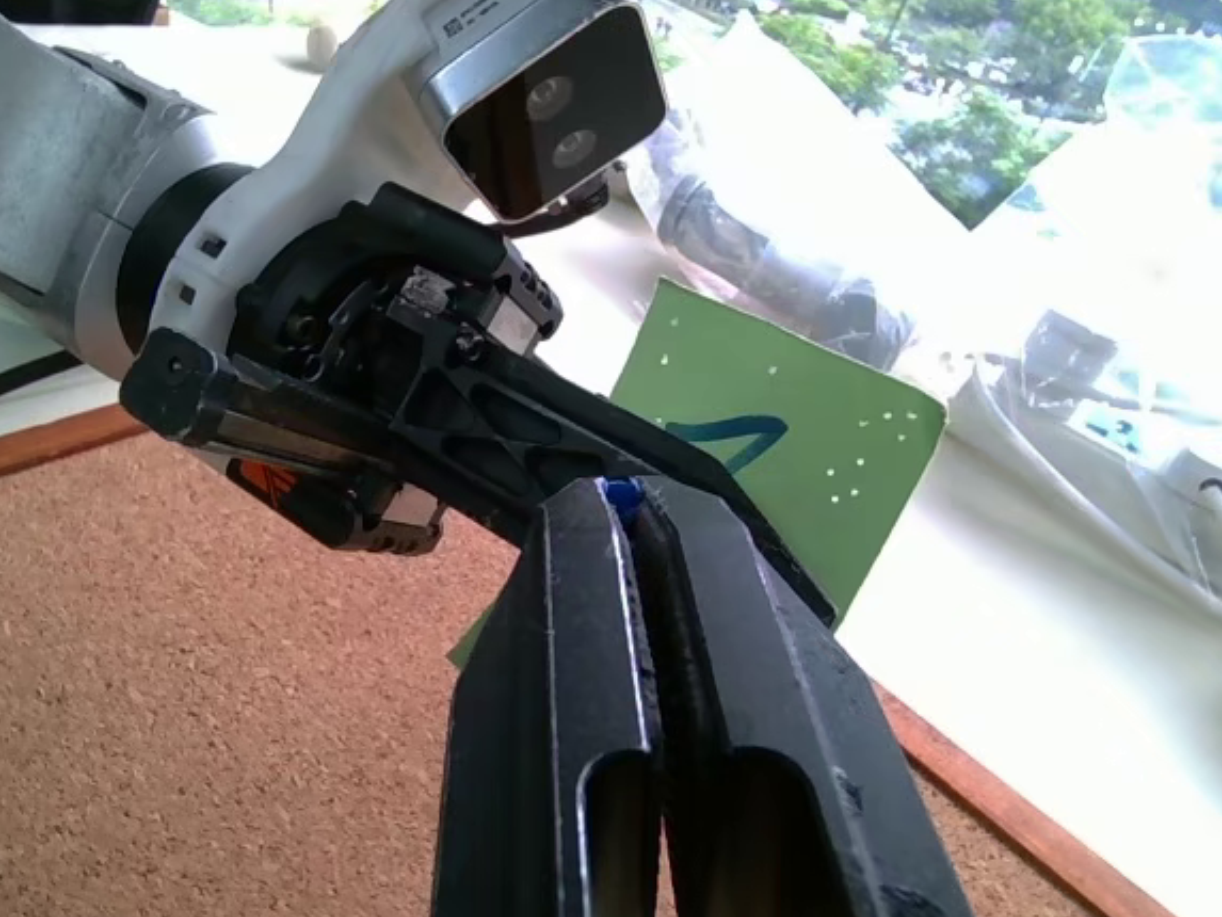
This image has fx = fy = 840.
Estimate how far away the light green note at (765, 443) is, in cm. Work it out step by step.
Physical span: about 5.4 cm
Opposite edges: (625, 367), (898, 516)
Apparent span = sqrt((898 - 625)^2 + (516 - 367)^2) = 311 px
Distance from the camera = focal length * physical span / apparent span = 840 * 5.4 / 311 = 14.6 cm
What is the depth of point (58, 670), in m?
0.226
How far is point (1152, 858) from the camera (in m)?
0.270
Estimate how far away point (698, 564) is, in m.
0.074
